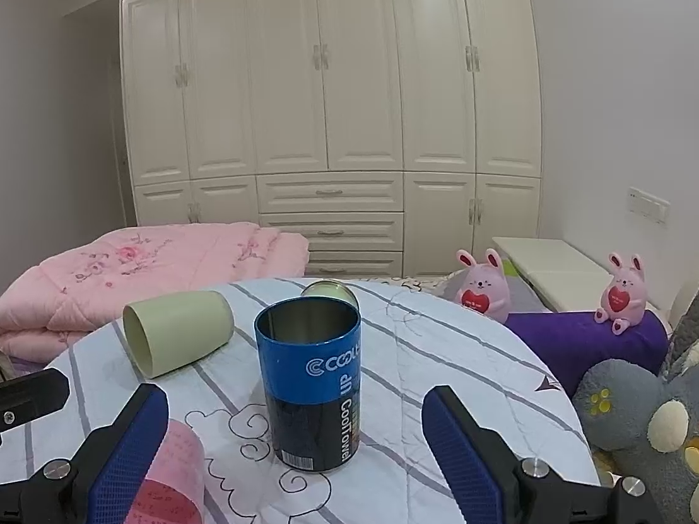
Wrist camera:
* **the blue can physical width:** 59 mm.
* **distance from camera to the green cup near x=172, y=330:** 364 mm.
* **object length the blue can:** 122 mm.
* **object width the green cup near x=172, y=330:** 73 mm.
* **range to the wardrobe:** 1787 mm.
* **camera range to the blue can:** 219 mm.
